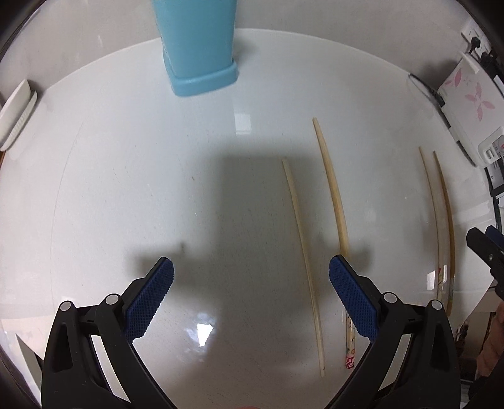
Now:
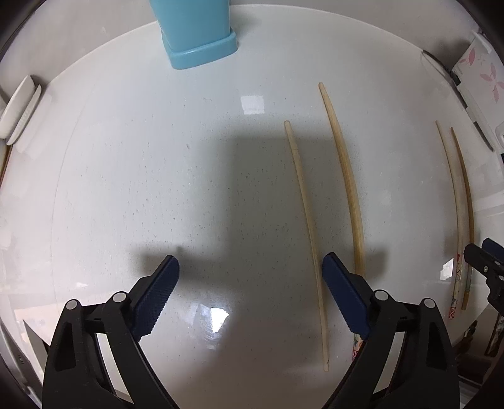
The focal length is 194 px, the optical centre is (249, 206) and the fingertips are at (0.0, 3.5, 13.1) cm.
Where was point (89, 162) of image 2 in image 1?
[87, 174]
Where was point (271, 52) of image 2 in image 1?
[267, 82]
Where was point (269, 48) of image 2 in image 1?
[266, 78]
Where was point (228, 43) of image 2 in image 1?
[229, 73]
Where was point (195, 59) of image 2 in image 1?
[197, 88]
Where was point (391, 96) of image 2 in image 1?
[376, 120]
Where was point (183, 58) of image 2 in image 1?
[186, 86]
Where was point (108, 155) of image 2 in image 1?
[108, 171]
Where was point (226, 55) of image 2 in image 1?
[226, 85]
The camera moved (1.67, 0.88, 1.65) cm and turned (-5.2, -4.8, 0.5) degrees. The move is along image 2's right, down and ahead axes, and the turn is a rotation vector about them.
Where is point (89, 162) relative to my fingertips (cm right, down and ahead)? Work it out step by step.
In image 1: (87, 174)
Lens distortion: too large to triangulate
Depth by eye ≈ 13.9 cm
Right of the camera ≈ -15.8 cm
Down from the camera ≈ -4.4 cm
From the fingertips = (right, down, depth) - fingertips = (-15.8, -4.4, 13.9) - (0.0, 3.5, 13.1) = (-15.8, -7.9, 0.8) cm
Between the fingers? no
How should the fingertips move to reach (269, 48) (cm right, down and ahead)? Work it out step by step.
In image 1: (266, 78)
Lens distortion: too large to triangulate
Depth by eye ≈ 16.2 cm
Right of the camera ≈ 2.2 cm
Down from the camera ≈ -17.7 cm
From the fingertips = (right, down, depth) - fingertips = (2.2, -17.7, 16.2) - (0.0, 3.5, 13.1) = (2.2, -21.2, 3.1) cm
Between the fingers? no
